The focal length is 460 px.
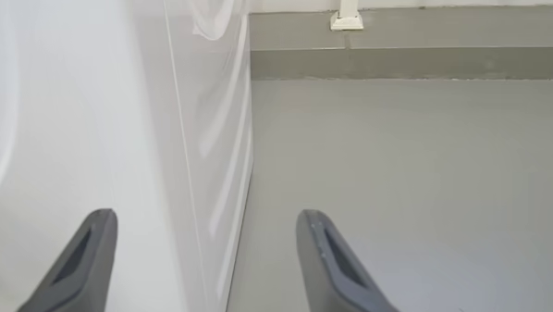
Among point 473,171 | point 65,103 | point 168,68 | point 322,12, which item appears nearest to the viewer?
point 65,103

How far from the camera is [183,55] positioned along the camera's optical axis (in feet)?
0.908

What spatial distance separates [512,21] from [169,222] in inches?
37.24

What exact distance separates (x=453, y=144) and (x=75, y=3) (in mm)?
678

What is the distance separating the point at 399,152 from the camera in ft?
2.458

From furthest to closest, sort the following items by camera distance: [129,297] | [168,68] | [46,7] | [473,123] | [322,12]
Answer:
[322,12]
[473,123]
[129,297]
[168,68]
[46,7]

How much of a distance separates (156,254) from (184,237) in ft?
0.079

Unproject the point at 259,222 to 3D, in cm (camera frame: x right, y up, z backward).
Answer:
(-2.4, -9.1, -62.4)

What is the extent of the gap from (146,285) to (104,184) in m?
0.092

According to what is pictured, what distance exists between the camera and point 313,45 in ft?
2.996

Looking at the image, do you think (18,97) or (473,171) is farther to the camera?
(473,171)

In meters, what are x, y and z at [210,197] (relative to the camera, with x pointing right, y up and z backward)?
(-0.056, -0.036, -0.382)

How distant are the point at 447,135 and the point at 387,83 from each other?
0.622 ft

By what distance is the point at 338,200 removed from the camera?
0.661 m

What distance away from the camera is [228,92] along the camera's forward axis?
1.470ft

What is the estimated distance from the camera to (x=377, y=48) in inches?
35.75

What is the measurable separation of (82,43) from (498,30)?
3.063ft

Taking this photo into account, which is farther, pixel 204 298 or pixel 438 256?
pixel 438 256

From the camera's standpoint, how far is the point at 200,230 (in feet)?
1.148

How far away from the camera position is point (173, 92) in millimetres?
261

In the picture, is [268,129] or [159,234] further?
[268,129]

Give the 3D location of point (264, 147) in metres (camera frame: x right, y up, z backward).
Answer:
(-0.022, 0.013, -0.764)

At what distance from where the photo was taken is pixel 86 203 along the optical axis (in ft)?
0.867
